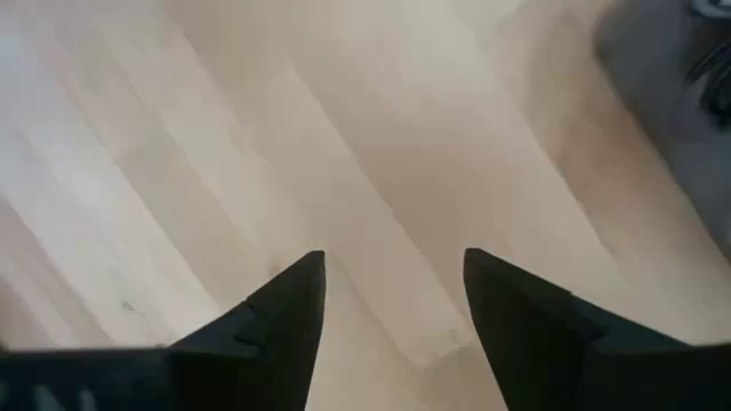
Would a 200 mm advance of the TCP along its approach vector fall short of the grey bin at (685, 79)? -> nope
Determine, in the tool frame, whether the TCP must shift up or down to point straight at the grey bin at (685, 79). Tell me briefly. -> It's up in the gripper's frame.
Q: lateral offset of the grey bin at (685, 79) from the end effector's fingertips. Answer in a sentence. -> Relative to the jaws, the side-to-side position of the grey bin at (685, 79) is 150 mm right.
